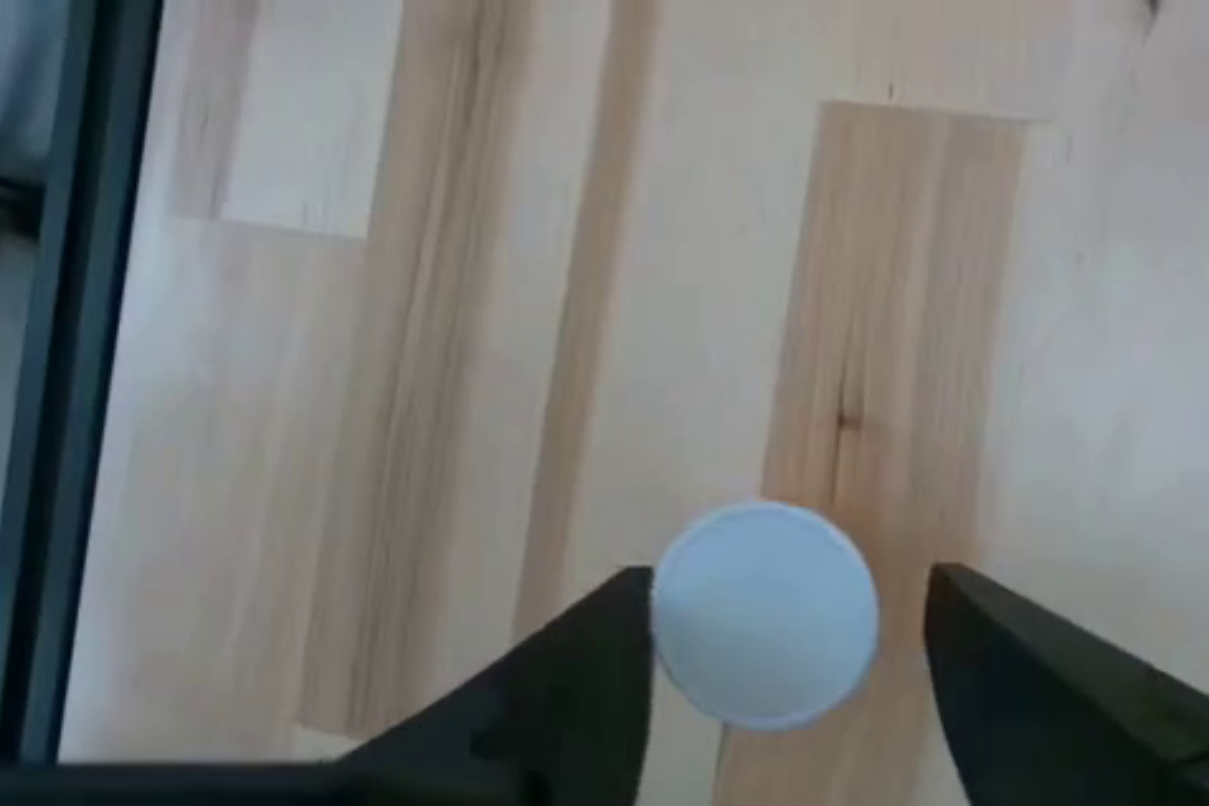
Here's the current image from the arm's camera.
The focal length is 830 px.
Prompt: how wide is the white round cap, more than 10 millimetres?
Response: Yes.

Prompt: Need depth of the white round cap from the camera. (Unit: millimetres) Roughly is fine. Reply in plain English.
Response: The depth is 94 millimetres.

